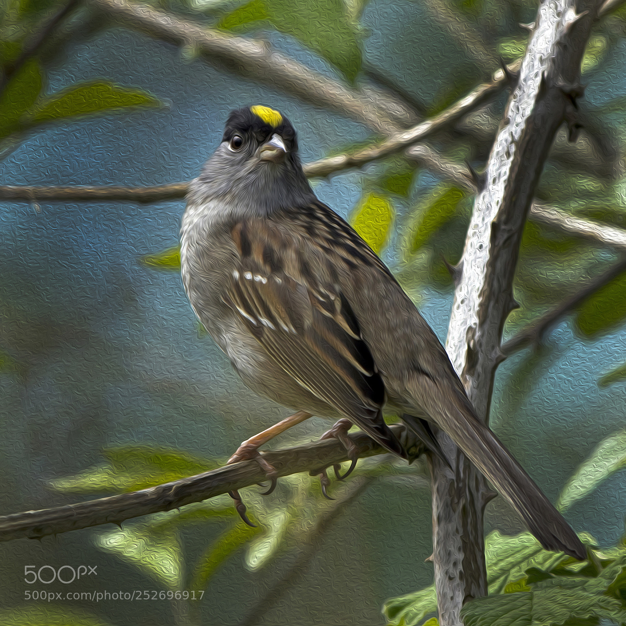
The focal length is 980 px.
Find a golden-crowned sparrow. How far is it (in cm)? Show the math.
Location: (324, 313)
Edge pixels: (202, 169), (578, 557)
Span in pixels = sqrt((578 - 202)^2 + (557 - 169)^2) = 540 px
Real span ≈ 16.2 cm
Depth = focal length * real span / span in pixels = 980 * 16.2 / 540 = 29.4 cm
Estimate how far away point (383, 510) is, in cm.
33.5
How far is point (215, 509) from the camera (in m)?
0.315
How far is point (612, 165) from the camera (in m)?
0.358
